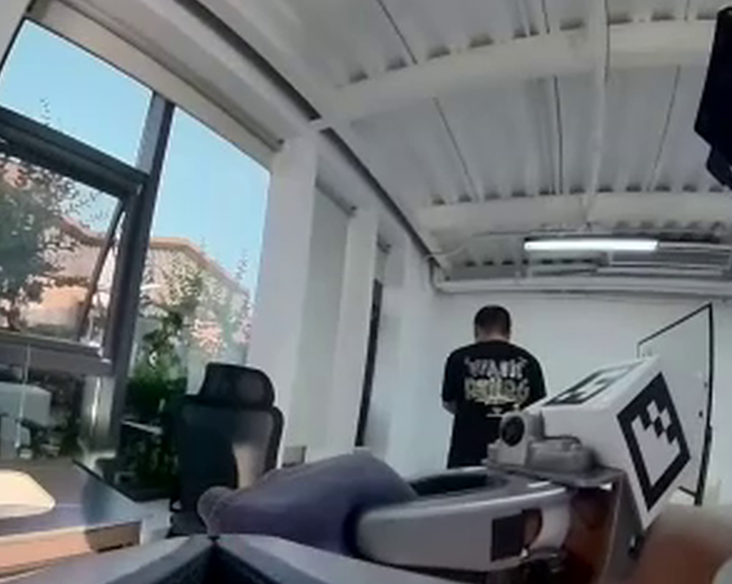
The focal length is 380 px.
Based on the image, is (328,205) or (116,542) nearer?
(116,542)

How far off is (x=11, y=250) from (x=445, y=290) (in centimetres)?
460.4

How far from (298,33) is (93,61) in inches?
43.46

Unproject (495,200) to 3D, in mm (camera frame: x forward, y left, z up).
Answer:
(3737, -1224, 848)

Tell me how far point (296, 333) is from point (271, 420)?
2.453 feet

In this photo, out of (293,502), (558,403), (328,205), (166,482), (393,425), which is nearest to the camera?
(293,502)

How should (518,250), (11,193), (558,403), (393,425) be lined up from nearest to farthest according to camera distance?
(558,403), (11,193), (393,425), (518,250)

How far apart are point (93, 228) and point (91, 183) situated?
0.676 ft

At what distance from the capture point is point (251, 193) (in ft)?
7.736

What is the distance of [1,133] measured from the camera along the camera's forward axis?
3.068 feet

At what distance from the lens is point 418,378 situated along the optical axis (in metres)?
4.359

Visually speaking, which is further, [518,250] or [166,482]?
[518,250]

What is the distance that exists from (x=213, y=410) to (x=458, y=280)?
4.047 m

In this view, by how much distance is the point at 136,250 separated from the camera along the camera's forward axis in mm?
1428

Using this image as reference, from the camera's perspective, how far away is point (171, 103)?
66.82 inches

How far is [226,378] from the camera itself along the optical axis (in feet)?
4.577

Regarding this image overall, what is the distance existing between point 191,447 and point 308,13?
2.221 m

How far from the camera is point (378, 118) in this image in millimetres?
2722

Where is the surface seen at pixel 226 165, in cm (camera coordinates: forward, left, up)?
(216.7, 79.5, 79.3)

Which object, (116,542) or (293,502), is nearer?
(293,502)

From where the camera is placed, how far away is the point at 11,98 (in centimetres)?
100.9

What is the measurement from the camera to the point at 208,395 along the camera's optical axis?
132.5 centimetres

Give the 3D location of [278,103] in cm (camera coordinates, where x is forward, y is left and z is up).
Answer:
(213.5, 44.4, 112.2)
